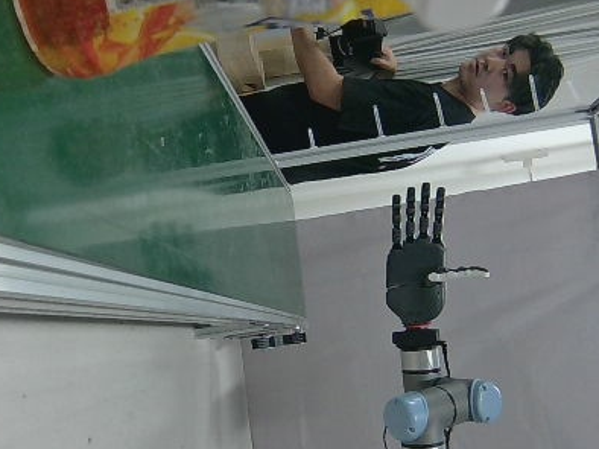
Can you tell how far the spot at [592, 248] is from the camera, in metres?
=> 1.679 m
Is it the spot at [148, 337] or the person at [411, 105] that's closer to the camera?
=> the spot at [148, 337]
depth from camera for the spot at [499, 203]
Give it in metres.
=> 1.717 m
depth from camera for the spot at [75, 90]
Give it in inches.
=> 13.6 in
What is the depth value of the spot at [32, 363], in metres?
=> 0.669 m
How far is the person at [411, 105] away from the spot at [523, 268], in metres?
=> 0.539 m
